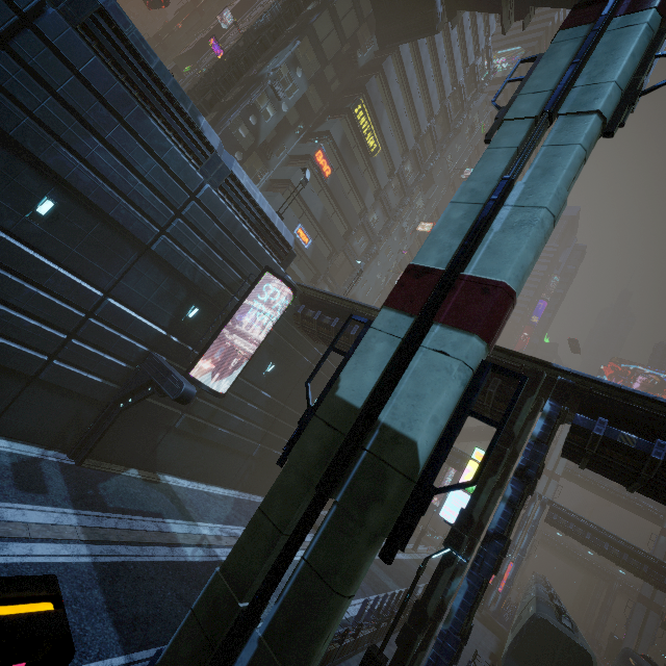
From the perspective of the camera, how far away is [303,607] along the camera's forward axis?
468cm

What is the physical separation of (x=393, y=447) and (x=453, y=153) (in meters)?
55.7

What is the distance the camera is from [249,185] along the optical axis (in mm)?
15906

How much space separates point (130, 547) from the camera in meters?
10.6

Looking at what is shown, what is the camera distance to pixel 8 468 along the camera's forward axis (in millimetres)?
10445

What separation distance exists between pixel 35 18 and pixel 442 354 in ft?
47.3

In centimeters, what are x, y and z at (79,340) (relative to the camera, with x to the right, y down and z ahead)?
(-945, 29, 1241)

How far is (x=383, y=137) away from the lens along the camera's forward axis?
34.1 m

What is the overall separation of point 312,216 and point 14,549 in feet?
93.5

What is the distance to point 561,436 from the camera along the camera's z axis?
54.6 metres

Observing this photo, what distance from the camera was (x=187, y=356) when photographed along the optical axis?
15398mm

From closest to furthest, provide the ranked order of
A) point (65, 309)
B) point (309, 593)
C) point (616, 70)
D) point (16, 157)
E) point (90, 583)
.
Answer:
point (309, 593) → point (616, 70) → point (90, 583) → point (16, 157) → point (65, 309)

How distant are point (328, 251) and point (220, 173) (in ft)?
65.3

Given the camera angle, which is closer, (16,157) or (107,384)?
(16,157)

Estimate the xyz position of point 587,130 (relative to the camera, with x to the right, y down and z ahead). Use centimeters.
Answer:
(509, -405, 666)

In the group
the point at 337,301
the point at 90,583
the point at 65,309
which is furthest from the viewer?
the point at 337,301

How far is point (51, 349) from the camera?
1171 cm

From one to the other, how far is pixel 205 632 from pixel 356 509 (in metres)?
2.99

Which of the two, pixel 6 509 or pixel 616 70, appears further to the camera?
pixel 6 509

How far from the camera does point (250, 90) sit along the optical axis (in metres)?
24.6

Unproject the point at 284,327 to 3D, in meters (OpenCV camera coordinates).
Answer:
(-2.79, -0.33, 19.23)

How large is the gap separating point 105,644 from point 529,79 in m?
16.4

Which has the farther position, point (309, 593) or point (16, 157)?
point (16, 157)
